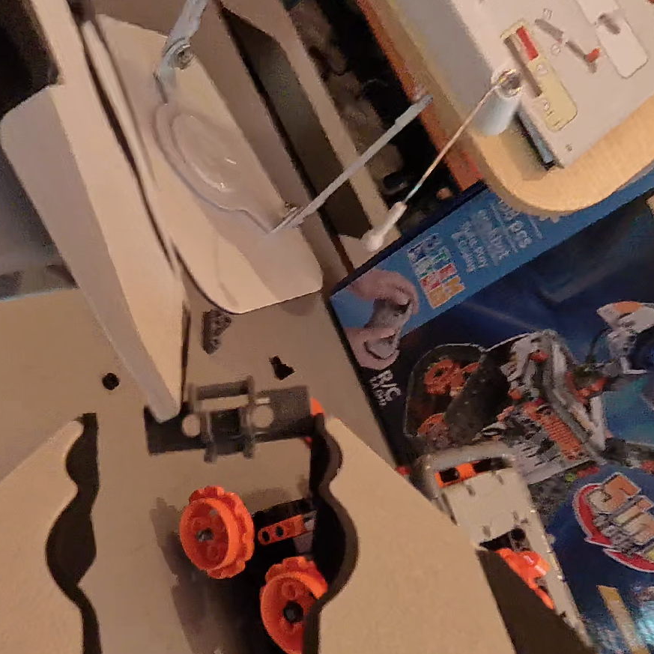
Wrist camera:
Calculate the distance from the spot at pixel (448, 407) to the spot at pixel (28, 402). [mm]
295 mm.
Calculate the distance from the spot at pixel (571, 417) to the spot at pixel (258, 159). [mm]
313 mm.
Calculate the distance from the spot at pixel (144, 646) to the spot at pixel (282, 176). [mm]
431 mm.
